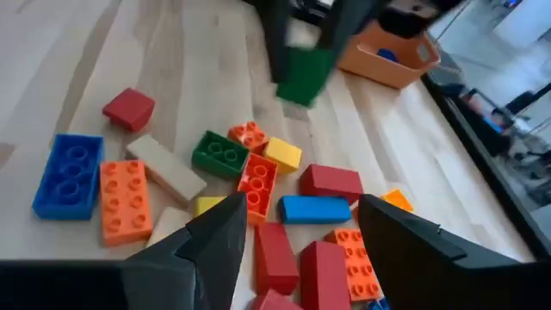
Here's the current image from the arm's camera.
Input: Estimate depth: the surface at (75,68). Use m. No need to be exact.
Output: 0.29
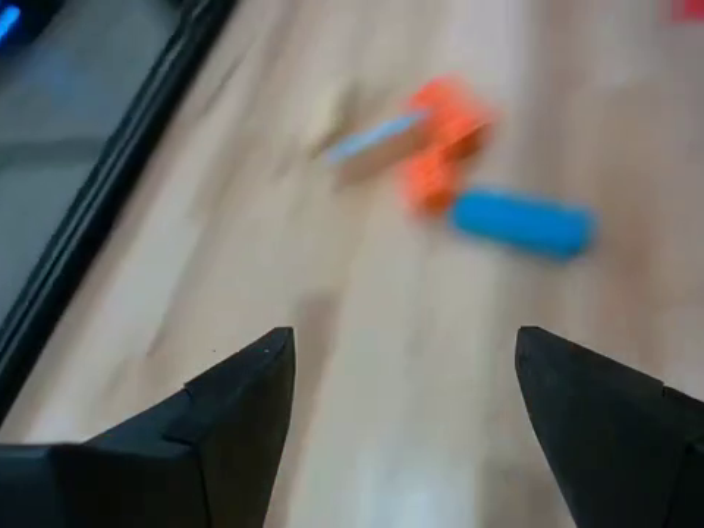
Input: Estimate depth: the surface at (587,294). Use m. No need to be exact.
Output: 0.25
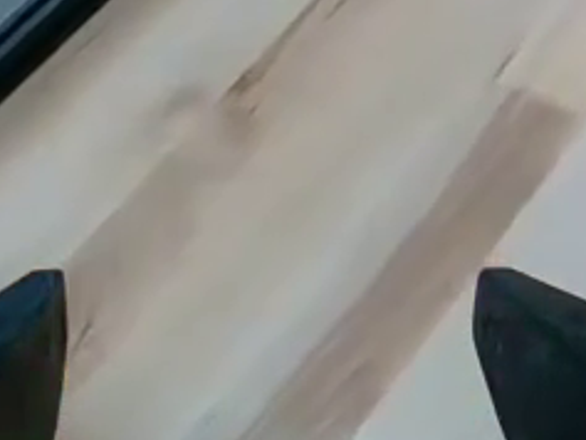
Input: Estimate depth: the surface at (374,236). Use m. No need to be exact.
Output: 0.30
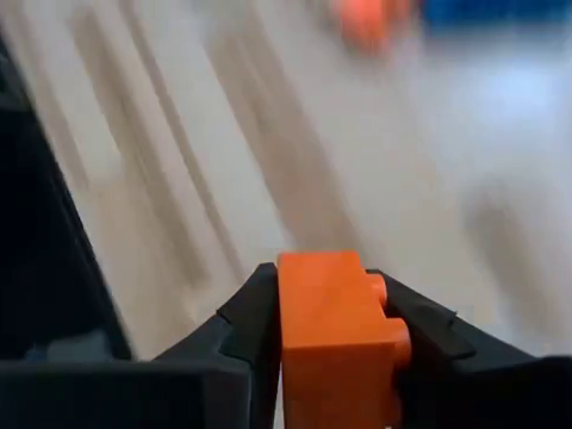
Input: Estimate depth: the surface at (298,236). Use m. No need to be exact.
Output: 0.22
